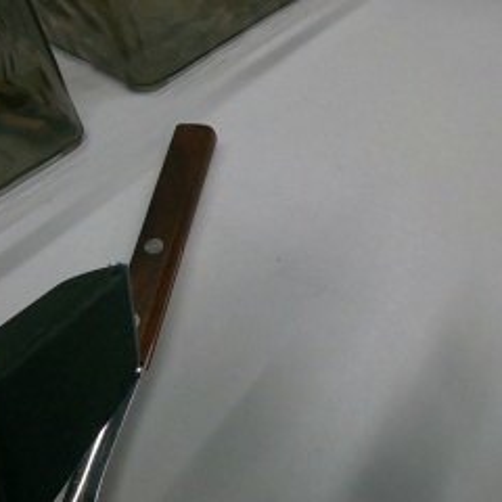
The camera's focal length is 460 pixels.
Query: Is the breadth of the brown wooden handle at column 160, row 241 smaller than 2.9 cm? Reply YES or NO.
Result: YES
